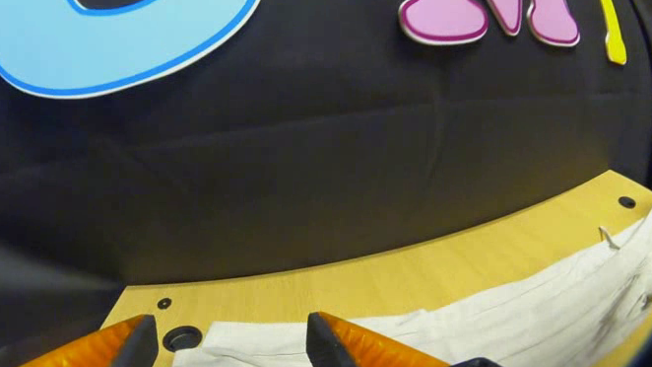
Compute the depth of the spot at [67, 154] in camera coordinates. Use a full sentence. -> From the viewpoint of this photo, the spot at [67, 154] is 23.6 cm away.
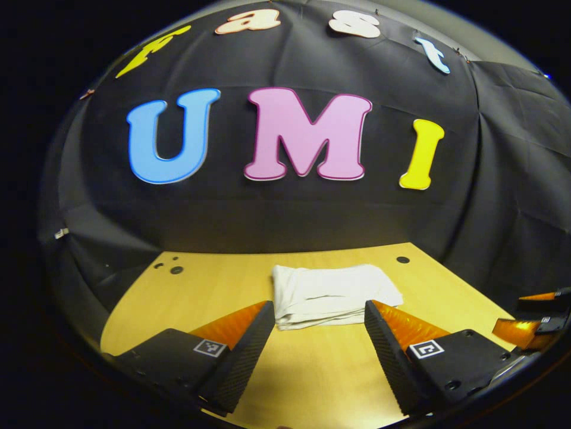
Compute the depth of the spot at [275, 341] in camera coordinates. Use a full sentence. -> From the viewpoint of this photo, the spot at [275, 341] is 31.8 cm away.
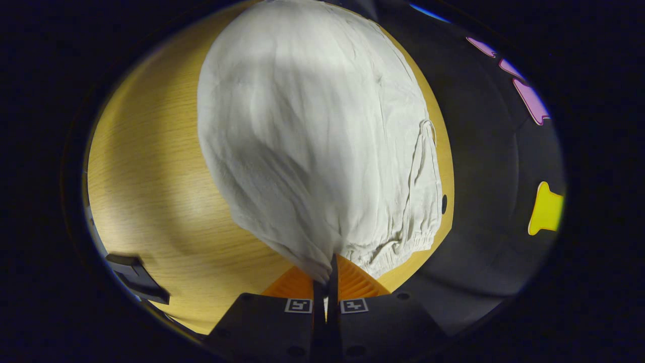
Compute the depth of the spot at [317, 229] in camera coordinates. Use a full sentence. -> From the viewpoint of this photo, the spot at [317, 229] is 12.9 cm away.
